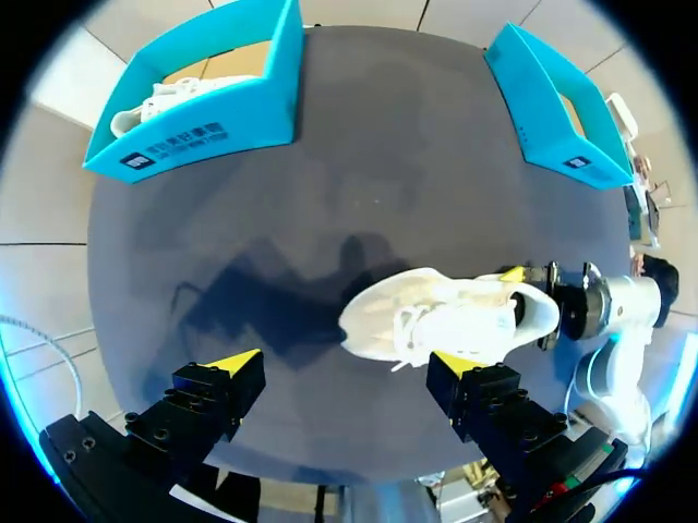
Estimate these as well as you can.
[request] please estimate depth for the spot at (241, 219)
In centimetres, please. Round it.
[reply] about 30 centimetres
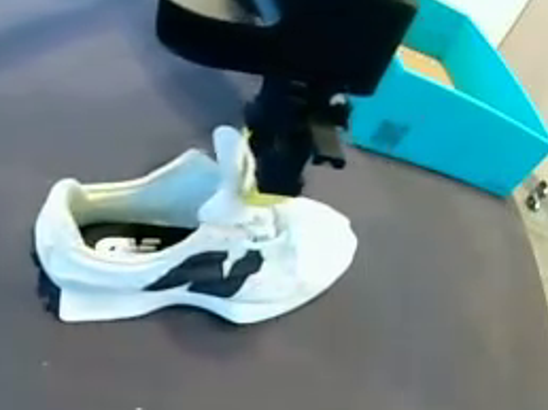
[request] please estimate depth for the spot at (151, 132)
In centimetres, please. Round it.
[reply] about 50 centimetres
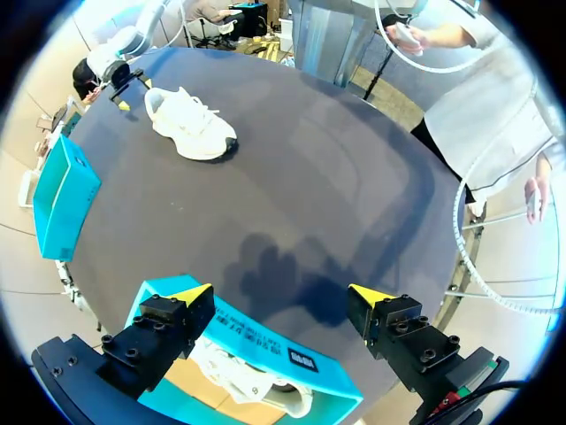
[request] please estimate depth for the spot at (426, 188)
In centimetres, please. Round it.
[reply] about 40 centimetres
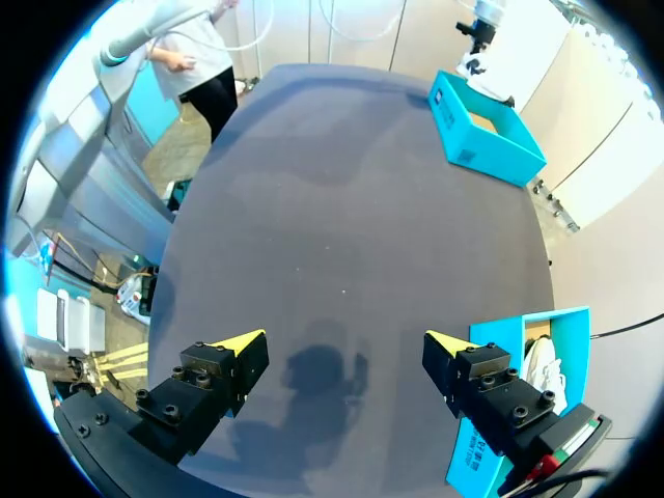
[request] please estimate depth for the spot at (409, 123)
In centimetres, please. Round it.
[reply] about 54 centimetres
